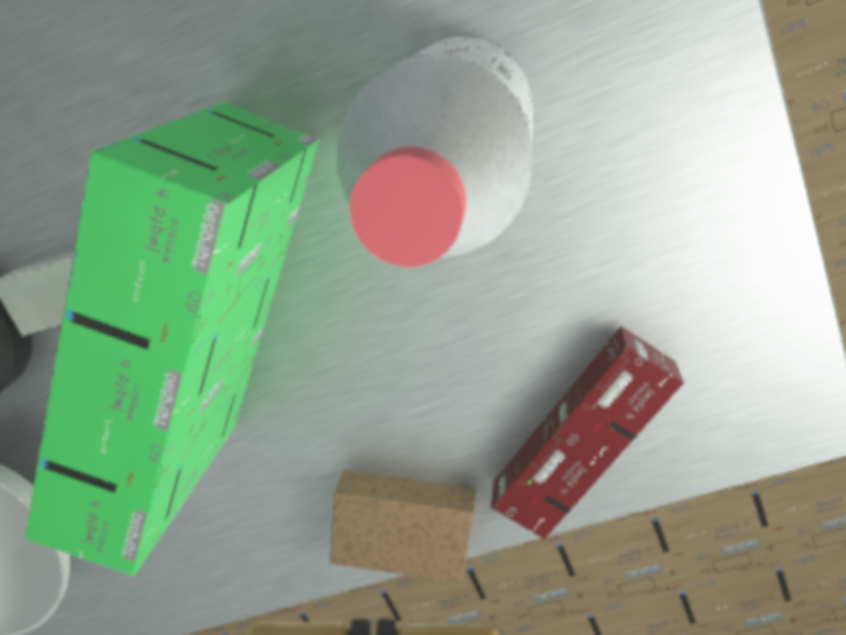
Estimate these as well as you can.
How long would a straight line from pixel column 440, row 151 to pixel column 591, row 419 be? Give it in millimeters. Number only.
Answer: 243
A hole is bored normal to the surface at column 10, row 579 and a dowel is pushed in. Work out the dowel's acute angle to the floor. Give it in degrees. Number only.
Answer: 50
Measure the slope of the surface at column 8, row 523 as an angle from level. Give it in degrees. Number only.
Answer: 0
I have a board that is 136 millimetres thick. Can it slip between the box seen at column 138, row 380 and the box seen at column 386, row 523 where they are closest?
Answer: no
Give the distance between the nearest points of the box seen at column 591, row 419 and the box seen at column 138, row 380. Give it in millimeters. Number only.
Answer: 161
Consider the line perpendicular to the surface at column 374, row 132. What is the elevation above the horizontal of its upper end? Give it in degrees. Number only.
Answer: 26
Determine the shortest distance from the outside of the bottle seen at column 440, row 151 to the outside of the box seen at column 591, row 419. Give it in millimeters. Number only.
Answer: 114
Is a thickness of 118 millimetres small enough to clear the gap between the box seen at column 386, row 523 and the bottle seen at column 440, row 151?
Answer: yes
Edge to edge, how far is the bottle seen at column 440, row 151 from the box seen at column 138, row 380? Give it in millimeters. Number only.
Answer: 46
